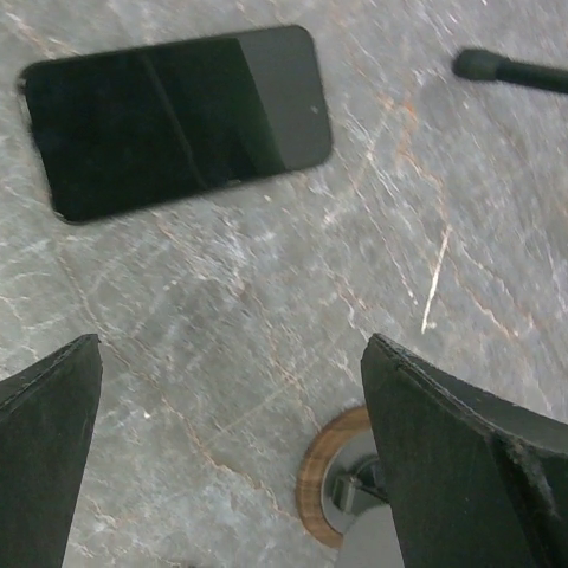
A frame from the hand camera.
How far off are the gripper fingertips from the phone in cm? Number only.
13.4
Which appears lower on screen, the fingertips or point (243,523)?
point (243,523)
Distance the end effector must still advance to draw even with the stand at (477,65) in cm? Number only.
20.3
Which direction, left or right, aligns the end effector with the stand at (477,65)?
right
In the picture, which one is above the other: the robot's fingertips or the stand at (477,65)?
the stand at (477,65)
